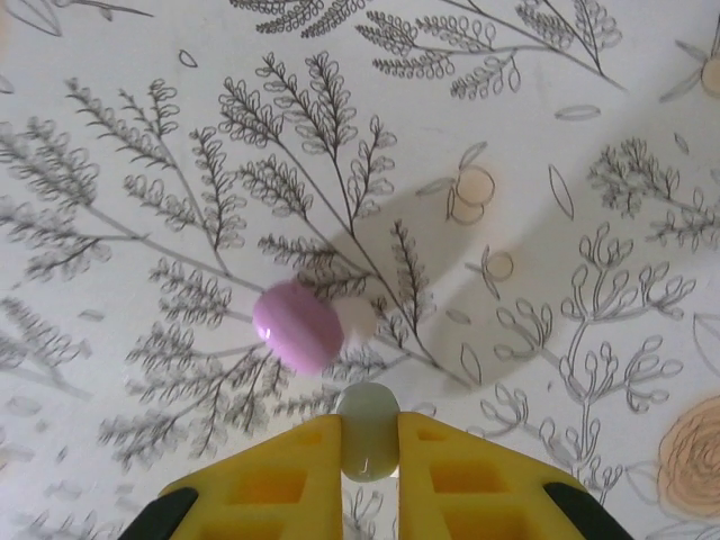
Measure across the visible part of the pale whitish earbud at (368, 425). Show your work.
True span ≈ 2.2 cm
Edge pixels: (368, 383), (368, 482)
Span in pixels = 482 − 383 = 99 px
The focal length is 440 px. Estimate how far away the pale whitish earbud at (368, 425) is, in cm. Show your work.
Depth = focal length × true span / span in pixels = 440 × 2.2 / 99 = 9.8 cm
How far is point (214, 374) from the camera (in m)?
0.10
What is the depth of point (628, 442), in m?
0.12
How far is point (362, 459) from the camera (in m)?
0.09
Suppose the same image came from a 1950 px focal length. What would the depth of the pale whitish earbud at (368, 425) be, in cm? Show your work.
Depth = focal length × true span / span in pixels = 1950 × 2.2 / 99 = 43.3 cm
